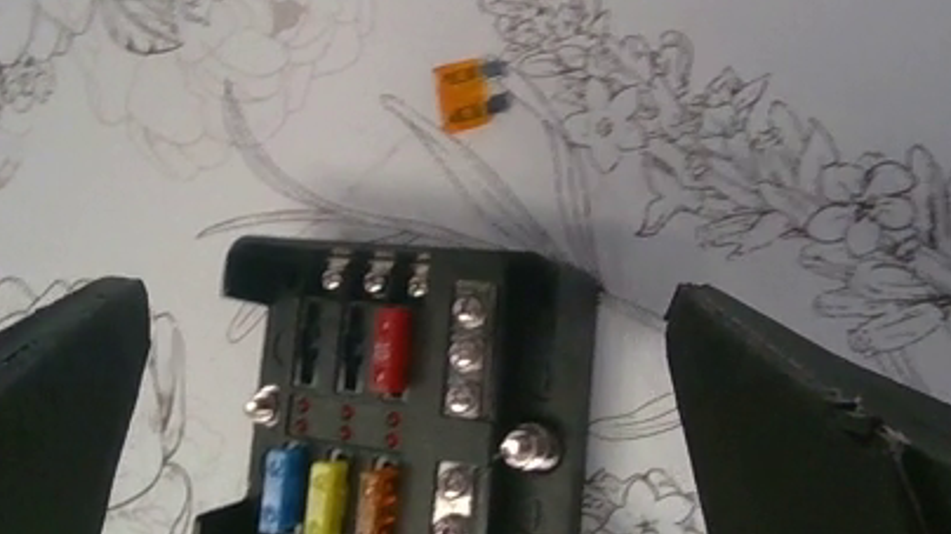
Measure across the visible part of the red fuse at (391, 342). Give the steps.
Real span ≈ 1.9 cm
Opposite edges: (388, 394), (394, 310)
Apparent span = √((394 - 388)² + (394 - 310)²) = 84 px
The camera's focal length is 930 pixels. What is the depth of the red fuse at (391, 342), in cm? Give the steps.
Depth = focal length × real span / apparent span = 930 × 1.9 / 84 = 21.0 cm
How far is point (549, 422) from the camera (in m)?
0.211
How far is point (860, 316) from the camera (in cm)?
19.8
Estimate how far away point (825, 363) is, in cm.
10.5
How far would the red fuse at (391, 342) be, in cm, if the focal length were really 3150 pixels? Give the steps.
Depth = focal length × real span / apparent span = 3150 × 1.9 / 84 = 71.2 cm
